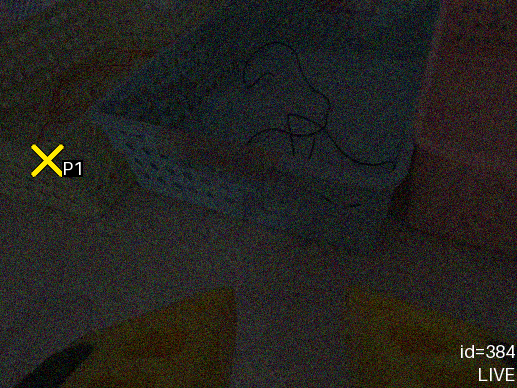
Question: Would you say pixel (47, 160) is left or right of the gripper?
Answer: Left

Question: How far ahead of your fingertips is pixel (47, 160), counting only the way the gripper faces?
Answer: About 140 mm

